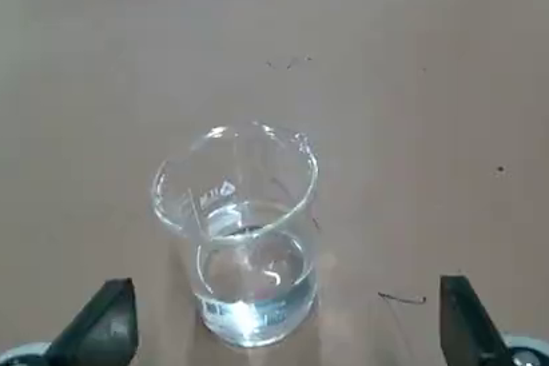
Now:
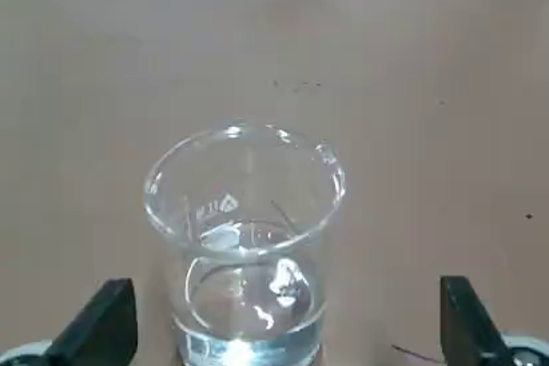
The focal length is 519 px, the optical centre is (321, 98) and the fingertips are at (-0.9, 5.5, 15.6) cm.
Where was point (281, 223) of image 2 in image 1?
[278, 197]
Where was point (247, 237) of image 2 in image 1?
[245, 215]
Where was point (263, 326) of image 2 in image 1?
[271, 283]
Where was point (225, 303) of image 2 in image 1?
[233, 271]
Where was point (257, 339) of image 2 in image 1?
[259, 299]
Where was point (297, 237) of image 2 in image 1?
[283, 217]
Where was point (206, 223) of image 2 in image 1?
[209, 207]
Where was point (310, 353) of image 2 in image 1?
[308, 303]
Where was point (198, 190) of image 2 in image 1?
[197, 184]
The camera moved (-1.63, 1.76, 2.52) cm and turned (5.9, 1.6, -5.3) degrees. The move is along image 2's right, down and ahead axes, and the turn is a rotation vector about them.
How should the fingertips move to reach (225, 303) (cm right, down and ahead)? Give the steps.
Same point in image 1: (233, 271)
Lens distortion: small
Without the rotation = (233, 271) rotated by (-5.9, -1.6, 5.3) degrees = (195, 324)
Parallax in x = 195 - 225 = -30 px
Pixels from centre = 195 - 321 = -126 px
Depth = (focal length * move right - pixels from centre * move ahead) / parallax = (519 * (-1.63) - (-126) * 2.52) / (-30) = (-845.97 - (-317.52)) / (-30) = -528.45 / (-30) = 17.6 cm
Right of the camera = (x - centre x) * depth / focal length = (225 - 321) * 17.6 / 519 = -3.3 cm
Down from the camera = (y - centre y) * depth / focal length = (303 - 98) * 17.6 / 519 = 7.0 cm
Offset = (right, down, depth) - fingertips = (-3.3, 7.0, 17.6) - (-0.9, 5.5, 15.6) = (-2.4, 1.5, 2.0) cm
Is that point where the fingertips would close? no
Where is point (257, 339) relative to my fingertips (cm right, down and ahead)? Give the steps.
Same point in image 1: (259, 299)
Lens distortion: small
Without the rotation = (259, 299) rotated by (-5.9, -1.6, 5.3) degrees = (219, 356)
Parallax in x = 219 - 257 = -38 px
Pixels from centre = 219 - 321 = -102 px
Depth = (focal length * move right - pixels from centre * move ahead) / parallax = (519 * (-1.63) - (-102) * 2.52) / (-38) = (-845.97 - (-257.04)) / (-38) = -588.93 / (-38) = 15.5 cm
Right of the camera = (x - centre x) * depth / focal length = (257 - 321) * 15.5 / 519 = -1.9 cm
Down from the camera = (y - centre y) * depth / focal length = (339 - 98) * 15.5 / 519 = 7.2 cm
Offset = (right, down, depth) - fingertips = (-1.9, 7.2, 15.5) - (-0.9, 5.5, 15.6) = (-1.0, 1.7, -0.1) cm
Is that point where the fingertips would close? maybe
